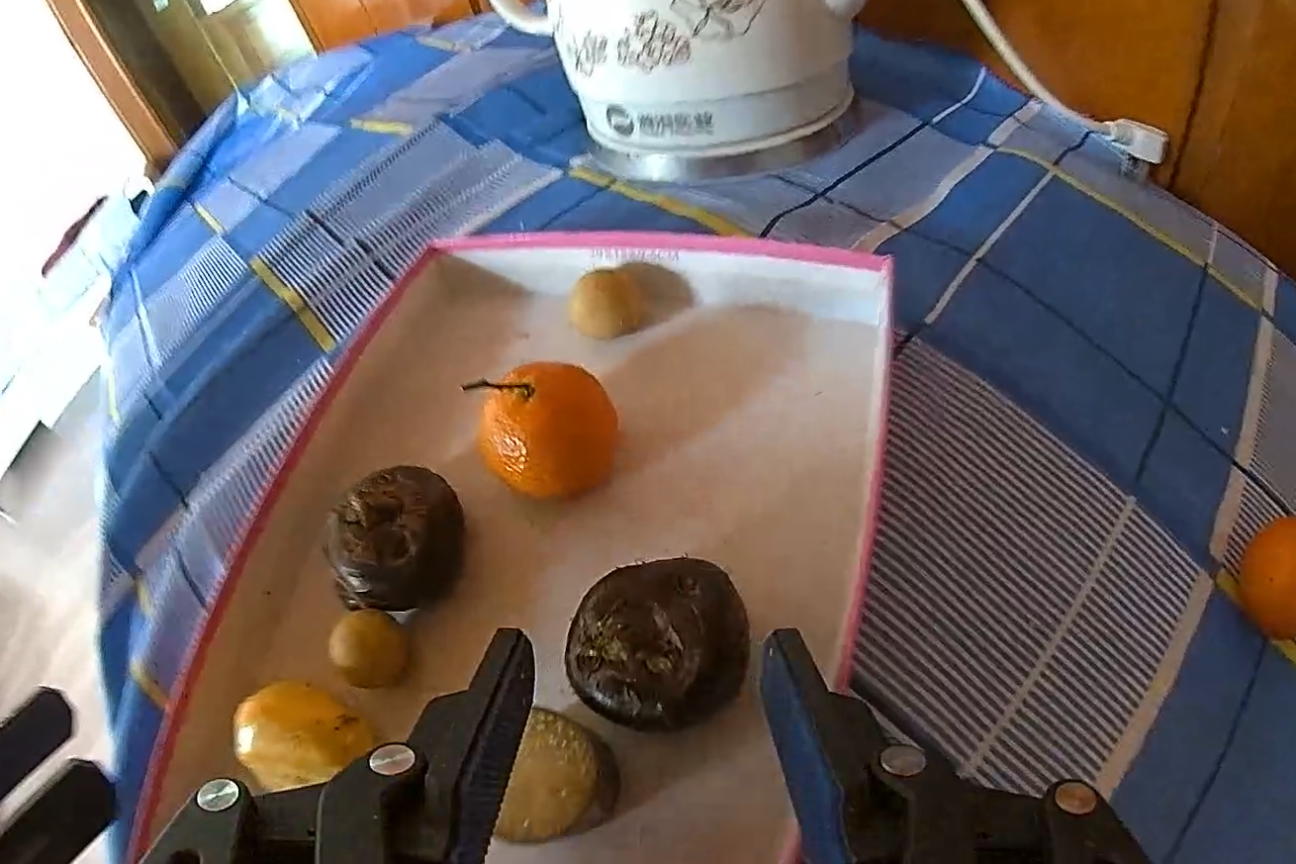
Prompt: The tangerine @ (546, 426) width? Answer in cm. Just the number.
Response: 4.2

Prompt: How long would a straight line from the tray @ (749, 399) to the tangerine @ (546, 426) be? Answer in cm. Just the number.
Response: 6.7

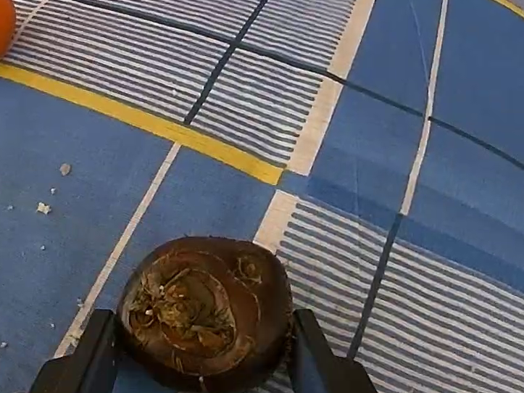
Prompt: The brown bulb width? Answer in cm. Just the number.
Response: 4.3

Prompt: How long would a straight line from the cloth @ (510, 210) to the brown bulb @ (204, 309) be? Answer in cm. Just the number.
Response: 11.7

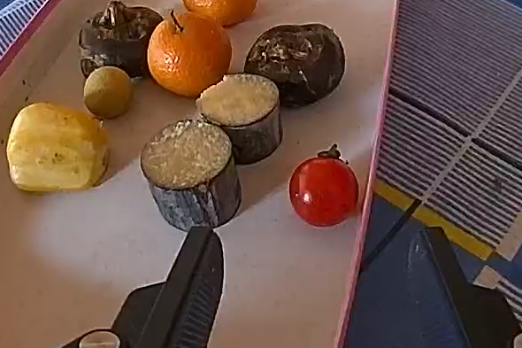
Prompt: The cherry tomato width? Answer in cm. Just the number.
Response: 2.6

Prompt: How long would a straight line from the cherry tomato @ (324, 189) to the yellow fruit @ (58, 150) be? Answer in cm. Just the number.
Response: 11.3

